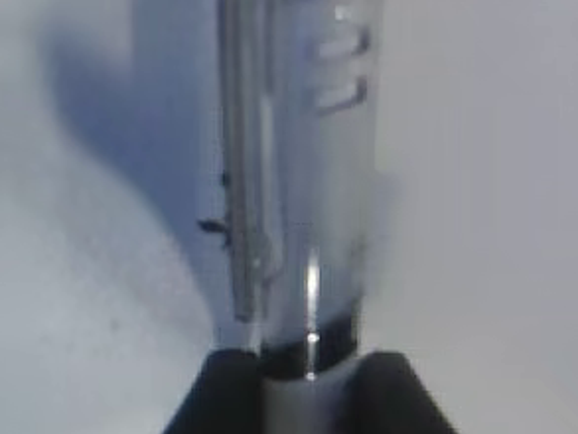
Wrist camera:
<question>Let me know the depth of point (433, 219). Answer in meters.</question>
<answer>roughly 0.128 m</answer>
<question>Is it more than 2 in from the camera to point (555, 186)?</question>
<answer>yes</answer>
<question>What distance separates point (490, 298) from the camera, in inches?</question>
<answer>roughly 5.4 in</answer>
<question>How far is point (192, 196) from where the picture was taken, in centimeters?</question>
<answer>roughly 12.1 cm</answer>
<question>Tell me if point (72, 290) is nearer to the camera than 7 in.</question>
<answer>yes</answer>
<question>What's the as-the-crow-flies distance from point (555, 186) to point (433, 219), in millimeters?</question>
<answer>roughly 17 mm</answer>
